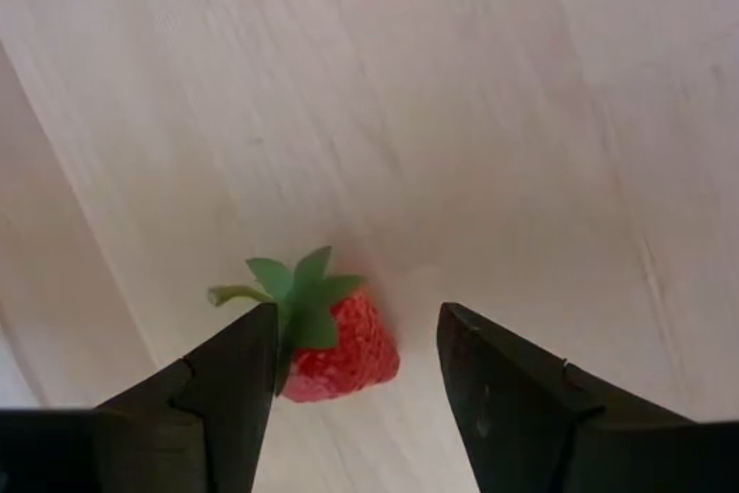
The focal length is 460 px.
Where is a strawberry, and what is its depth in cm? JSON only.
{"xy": [339, 358], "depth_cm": 11.8}
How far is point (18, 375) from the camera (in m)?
0.16
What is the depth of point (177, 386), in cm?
6.4
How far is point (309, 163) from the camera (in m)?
0.12
